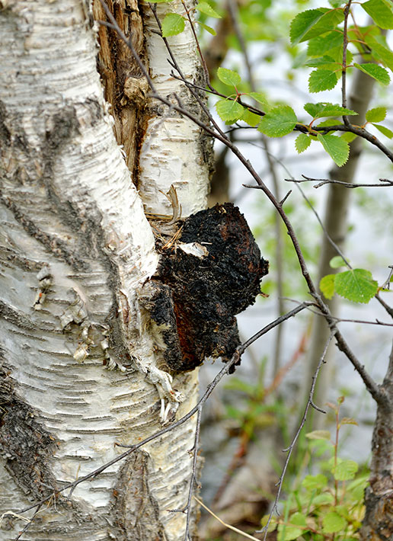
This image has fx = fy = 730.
Prompt: Do you think the green leaf at (314, 24) or the bare twig at (297, 436) is bigger in real life?
Response: the bare twig

Prompt: I'm curious how wide the green leaf at (314, 24) is. (Unit: centimetres) A rough figure will do.
Response: approx. 3 cm

Prompt: Along whichever side is longest, how long is the chaga mushroom? (Unit: centimetres) A rough figure will do.
Response: approx. 20 cm

Prompt: Out of the slender tree trunk at (338, 238) and the bare twig at (297, 436), which is closer in?
Response: the bare twig

